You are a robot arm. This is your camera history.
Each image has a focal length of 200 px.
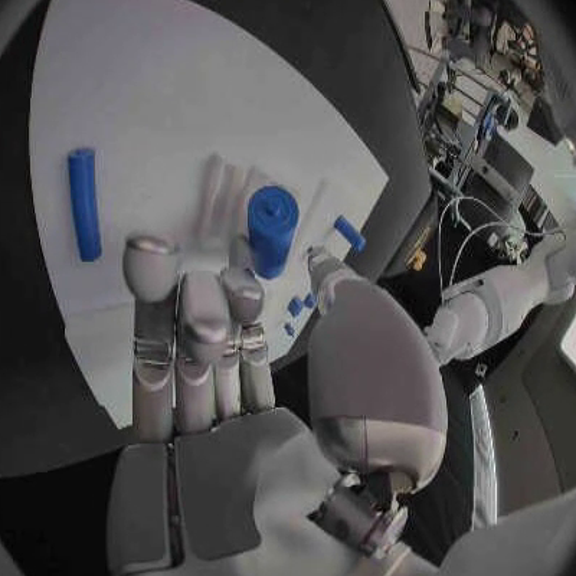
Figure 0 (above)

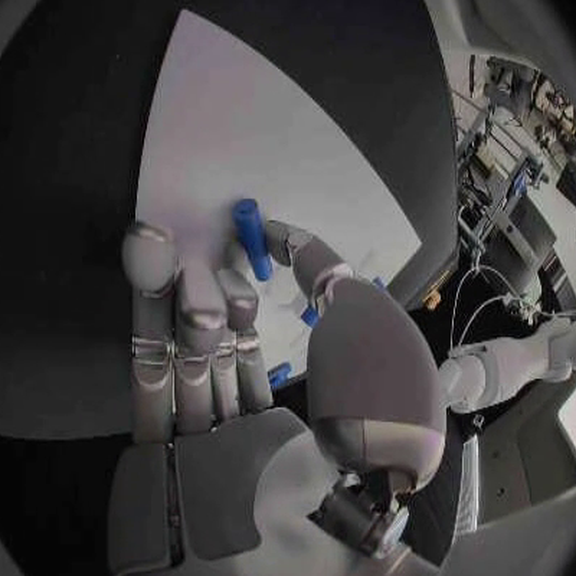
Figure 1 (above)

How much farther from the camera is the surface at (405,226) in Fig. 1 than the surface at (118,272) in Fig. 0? 12.1 cm
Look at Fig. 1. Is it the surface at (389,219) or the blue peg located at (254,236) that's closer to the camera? The blue peg located at (254,236)
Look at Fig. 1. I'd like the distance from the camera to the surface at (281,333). 25.5 cm
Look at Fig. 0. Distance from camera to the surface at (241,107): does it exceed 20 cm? No
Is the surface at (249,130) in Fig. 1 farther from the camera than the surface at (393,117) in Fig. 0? No
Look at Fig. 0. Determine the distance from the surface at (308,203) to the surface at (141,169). 15.2 cm
